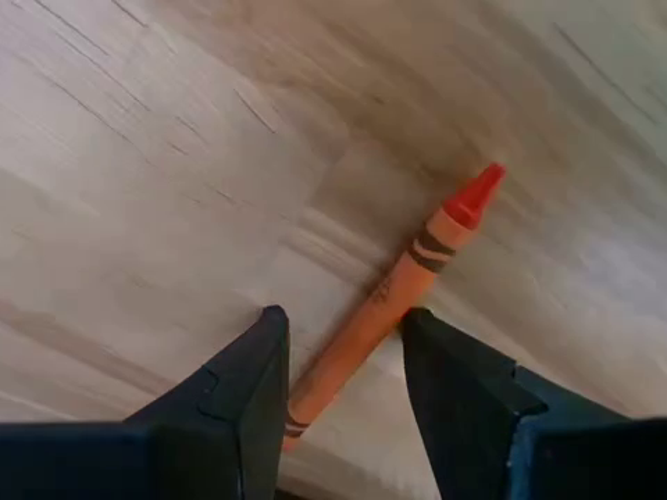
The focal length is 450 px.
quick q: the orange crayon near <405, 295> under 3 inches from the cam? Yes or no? No.
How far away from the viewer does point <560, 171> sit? Approximately 3.5 inches.
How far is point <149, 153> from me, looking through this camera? Approximately 3.4 inches.
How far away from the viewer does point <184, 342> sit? Approximately 4.4 inches.
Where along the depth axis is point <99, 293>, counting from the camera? Approximately 4.1 inches.
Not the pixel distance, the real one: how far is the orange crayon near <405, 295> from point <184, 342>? Approximately 2.2 inches.
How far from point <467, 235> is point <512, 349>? Approximately 1.5 inches.
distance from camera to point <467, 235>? Approximately 3.6 inches.
